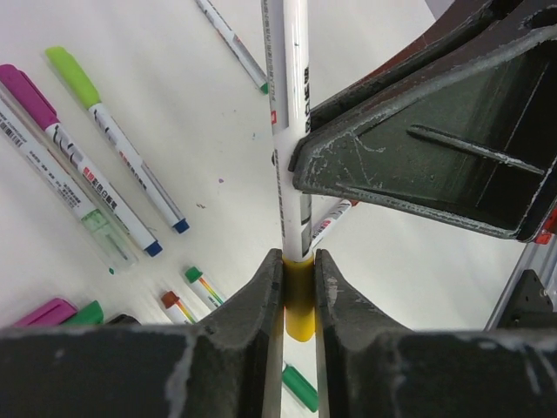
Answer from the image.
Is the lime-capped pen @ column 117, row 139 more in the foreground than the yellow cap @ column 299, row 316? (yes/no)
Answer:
no
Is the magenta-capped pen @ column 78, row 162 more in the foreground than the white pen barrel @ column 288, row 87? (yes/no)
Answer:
no
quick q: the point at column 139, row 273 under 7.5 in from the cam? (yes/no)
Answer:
no
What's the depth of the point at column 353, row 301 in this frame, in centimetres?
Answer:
roughly 9.0 cm
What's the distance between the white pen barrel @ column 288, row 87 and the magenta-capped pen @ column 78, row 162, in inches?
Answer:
roughly 7.5 in
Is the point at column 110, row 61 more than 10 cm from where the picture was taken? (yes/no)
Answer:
yes
